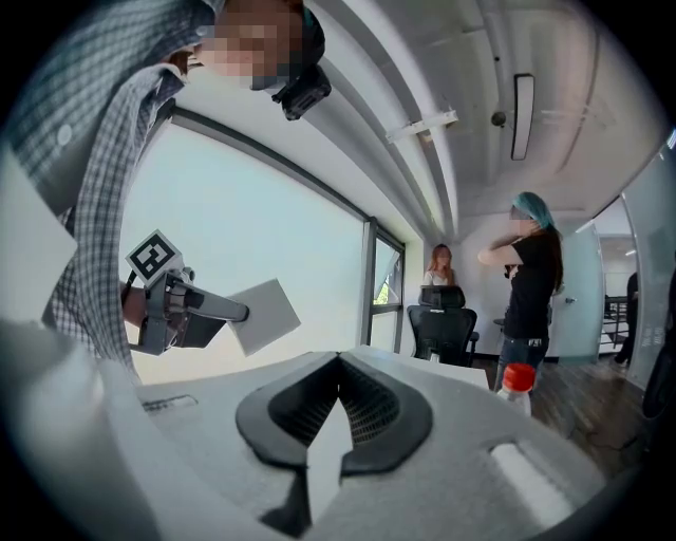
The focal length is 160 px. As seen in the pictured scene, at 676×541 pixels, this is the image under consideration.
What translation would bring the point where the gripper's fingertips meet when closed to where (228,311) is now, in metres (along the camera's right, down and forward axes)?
(-0.145, 0.004, 0.083)

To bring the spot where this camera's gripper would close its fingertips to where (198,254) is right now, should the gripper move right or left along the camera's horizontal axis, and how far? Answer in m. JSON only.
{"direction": "left", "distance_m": 0.612}

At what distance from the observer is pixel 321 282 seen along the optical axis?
111.4 centimetres

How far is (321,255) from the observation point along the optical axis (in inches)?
44.09

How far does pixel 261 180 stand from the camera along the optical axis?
778mm

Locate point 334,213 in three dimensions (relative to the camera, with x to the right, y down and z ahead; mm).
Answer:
(-41, -445, 1226)

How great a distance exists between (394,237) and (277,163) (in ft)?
5.062

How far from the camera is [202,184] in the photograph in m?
0.551

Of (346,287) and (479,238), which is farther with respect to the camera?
(479,238)

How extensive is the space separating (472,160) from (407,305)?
256.3cm

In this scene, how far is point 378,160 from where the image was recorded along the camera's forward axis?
3.415 feet

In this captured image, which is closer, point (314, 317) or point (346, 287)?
point (314, 317)

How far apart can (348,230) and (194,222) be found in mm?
1080

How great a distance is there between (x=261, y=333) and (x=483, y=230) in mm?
3426

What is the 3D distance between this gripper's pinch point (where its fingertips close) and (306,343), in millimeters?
1015

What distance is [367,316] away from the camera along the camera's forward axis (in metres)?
1.390

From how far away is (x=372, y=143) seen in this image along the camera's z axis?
89.6 centimetres

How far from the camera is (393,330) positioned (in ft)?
6.948

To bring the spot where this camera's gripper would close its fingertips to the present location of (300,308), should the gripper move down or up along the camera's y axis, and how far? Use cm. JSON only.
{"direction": "down", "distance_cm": 18.7}

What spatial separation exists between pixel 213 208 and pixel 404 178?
136.8 cm

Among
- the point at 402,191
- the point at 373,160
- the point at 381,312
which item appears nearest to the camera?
the point at 373,160

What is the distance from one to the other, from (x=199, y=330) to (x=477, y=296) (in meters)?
3.193

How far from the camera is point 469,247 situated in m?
2.353

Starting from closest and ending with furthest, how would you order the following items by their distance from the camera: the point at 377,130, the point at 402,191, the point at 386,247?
the point at 377,130, the point at 402,191, the point at 386,247

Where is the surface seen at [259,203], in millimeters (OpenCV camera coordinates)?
(-437, -363, 779)

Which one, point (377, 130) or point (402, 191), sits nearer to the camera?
point (377, 130)

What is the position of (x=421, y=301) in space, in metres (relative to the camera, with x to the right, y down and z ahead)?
(0.604, 0.233, 1.082)
